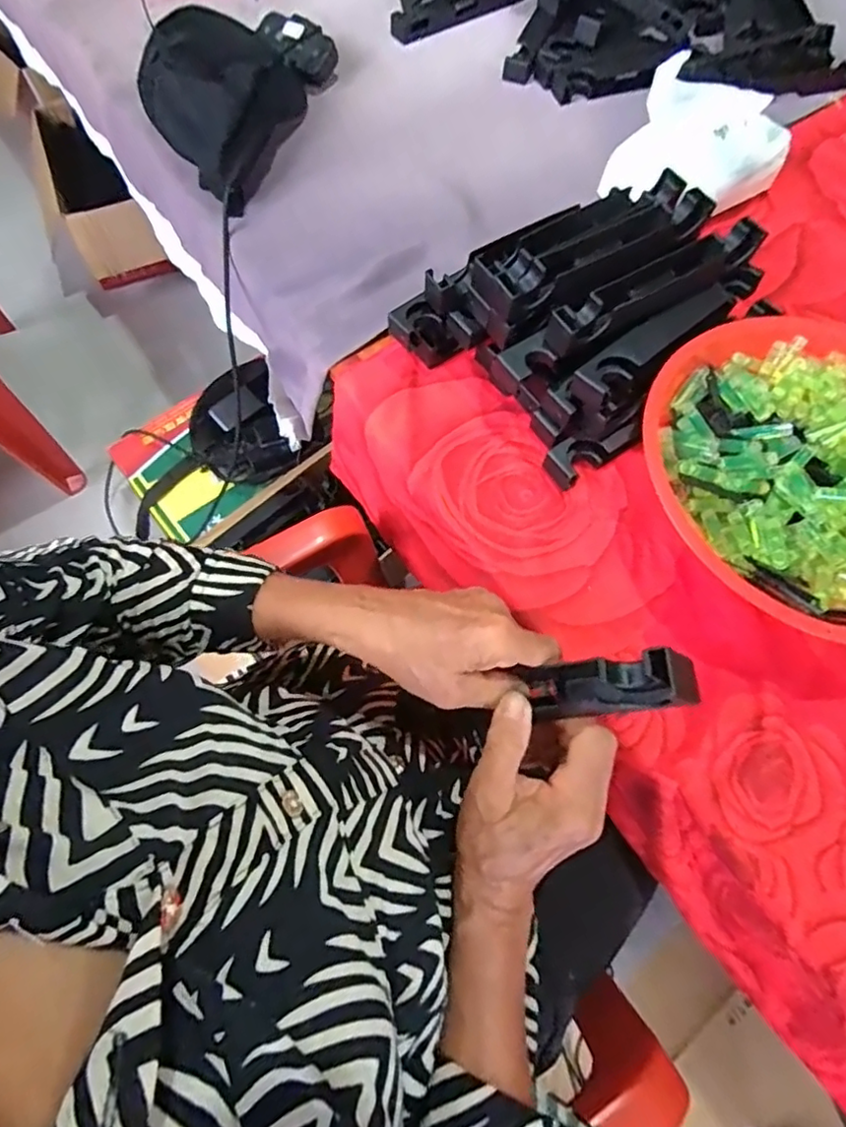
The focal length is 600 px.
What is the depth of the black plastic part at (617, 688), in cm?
32.5
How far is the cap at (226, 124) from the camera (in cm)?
63.7
